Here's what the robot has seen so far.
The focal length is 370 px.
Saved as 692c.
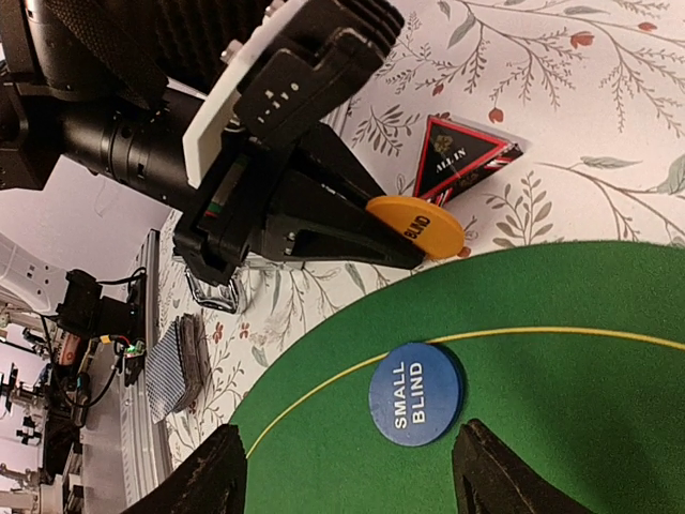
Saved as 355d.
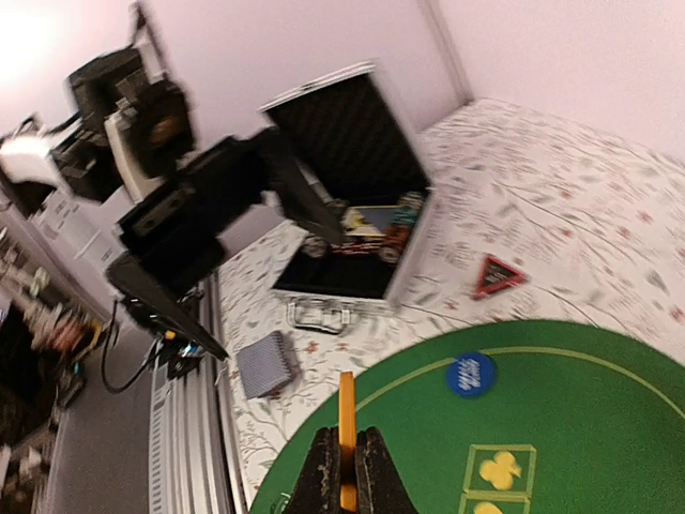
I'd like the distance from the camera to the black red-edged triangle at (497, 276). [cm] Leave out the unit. 39.0
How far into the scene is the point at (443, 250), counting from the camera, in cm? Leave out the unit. 47.2
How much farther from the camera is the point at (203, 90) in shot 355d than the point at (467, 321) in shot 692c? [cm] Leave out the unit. 46.5
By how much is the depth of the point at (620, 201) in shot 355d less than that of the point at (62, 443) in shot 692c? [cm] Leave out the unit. 181.3
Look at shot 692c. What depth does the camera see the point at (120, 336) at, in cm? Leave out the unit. 45.9
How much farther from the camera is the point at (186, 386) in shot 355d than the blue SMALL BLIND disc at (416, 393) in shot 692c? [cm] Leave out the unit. 36.6
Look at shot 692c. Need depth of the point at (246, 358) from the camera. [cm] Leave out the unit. 26.3
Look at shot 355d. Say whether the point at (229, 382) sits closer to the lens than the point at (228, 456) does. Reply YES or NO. NO
